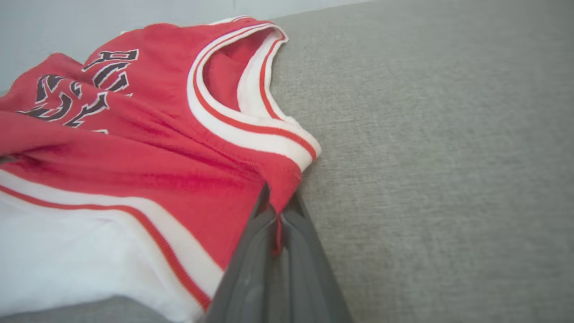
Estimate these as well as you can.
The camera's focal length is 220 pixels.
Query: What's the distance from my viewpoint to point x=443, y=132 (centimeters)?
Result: 10.9
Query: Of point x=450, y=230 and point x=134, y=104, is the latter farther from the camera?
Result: yes
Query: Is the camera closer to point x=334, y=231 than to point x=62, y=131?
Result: yes
